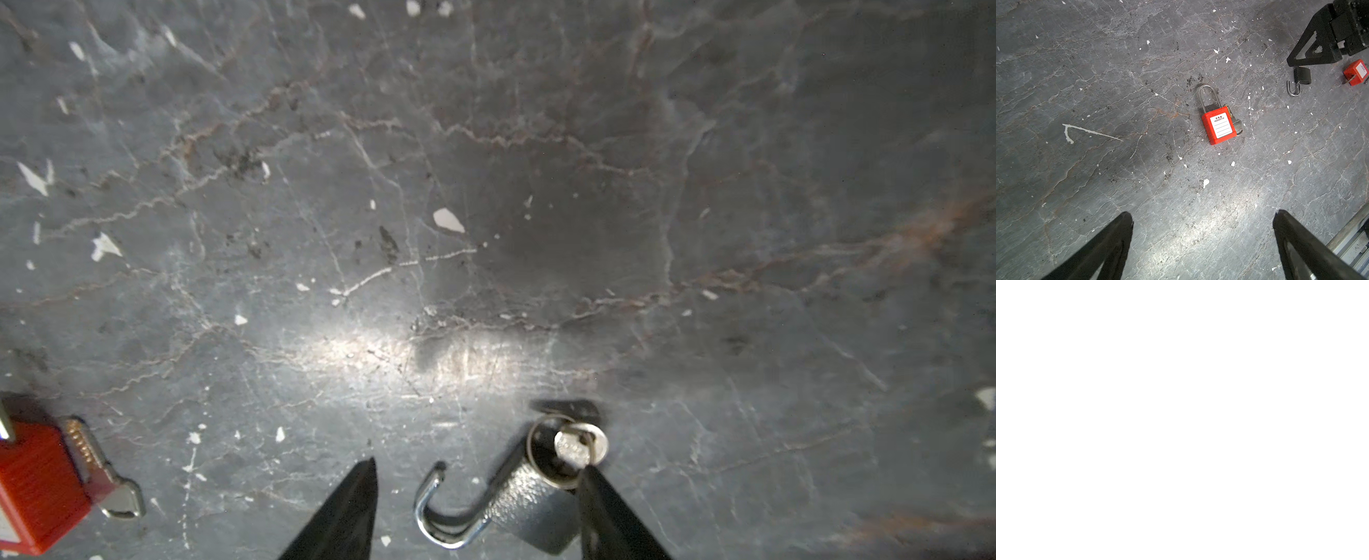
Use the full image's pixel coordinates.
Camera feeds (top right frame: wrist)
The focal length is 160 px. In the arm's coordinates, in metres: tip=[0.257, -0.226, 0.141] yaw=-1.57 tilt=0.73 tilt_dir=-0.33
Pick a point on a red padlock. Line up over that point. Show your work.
Red padlock: at (1220, 127)
Spot straight below the gripper: (1175, 193)
Gap right in the image ≈ 0.060 m
Gap up in the image ≈ 0.086 m
Image right, in the arm's axes = (cos(yaw), sin(yaw)) = (cos(-1.57), sin(-1.57)) = (0.001, -1.000)
Image up, in the arm's axes = (-sin(yaw), cos(yaw)) = (1.000, 0.001)
Move = gap right * image right + gap up * image up = 0.060 * (0.001, -1.000) + 0.086 * (1.000, 0.001) = (0.086, -0.060) m
Target = tip + move = (0.257, -0.226) + (0.086, -0.060) = (0.343, -0.286) m
Length of the move = sqrt(0.086^2 + (-0.060)^2) = 0.105 m
Already lined up (within 0.02 m)? 0.105 >= 0.02, so no
